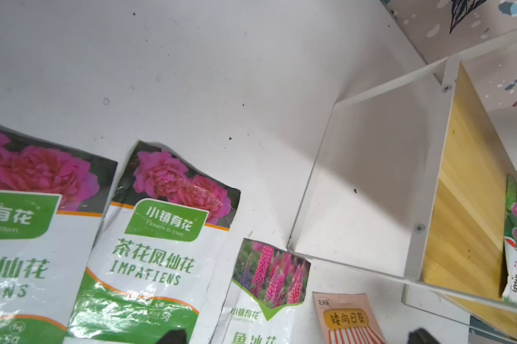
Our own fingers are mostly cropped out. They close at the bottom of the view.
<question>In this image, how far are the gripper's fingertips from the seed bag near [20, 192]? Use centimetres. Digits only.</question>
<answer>20.7</answer>
